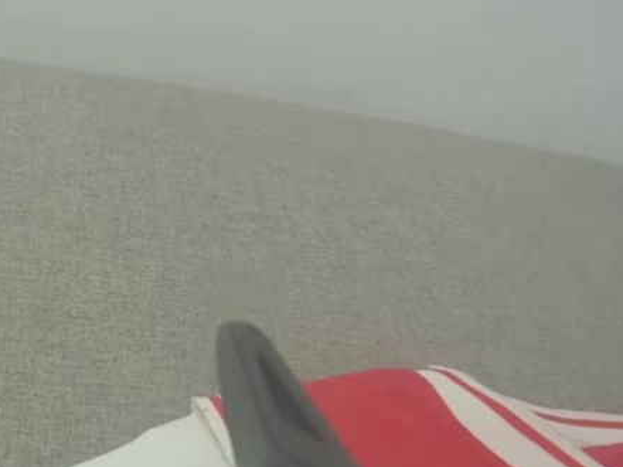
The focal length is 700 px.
How far off is the spot at (497,375) from whoever took this picture? Tell me briefly.
Approximately 11.8 inches.
How far off is the spot at (497,375) from the spot at (438,387)? Tell me briefly.
approx 2.2 inches
which is nearer, the spot at (336,119) or the spot at (480,367)
Tell me briefly.
Going with the spot at (480,367).
depth of the spot at (241,125)
Tell me briefly.
Somewhere near 16.2 inches.
